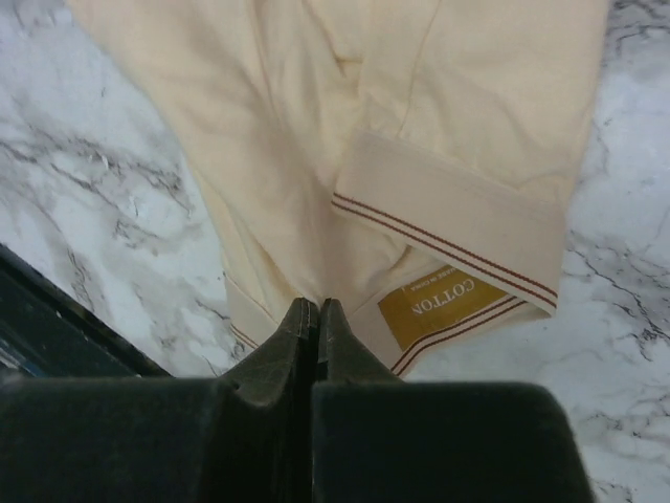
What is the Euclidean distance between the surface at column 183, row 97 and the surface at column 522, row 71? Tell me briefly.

Somewhere around 12.3cm.

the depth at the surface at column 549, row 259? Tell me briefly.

Looks like 15.0cm.

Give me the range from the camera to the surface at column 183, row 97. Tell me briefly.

About 15.6cm from the camera.

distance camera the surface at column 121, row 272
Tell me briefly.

24.0cm.

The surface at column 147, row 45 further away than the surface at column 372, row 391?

Yes.

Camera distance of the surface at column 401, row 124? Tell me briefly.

Depth: 15.7cm.

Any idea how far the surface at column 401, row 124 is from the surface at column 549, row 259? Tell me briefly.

7.5cm or so.

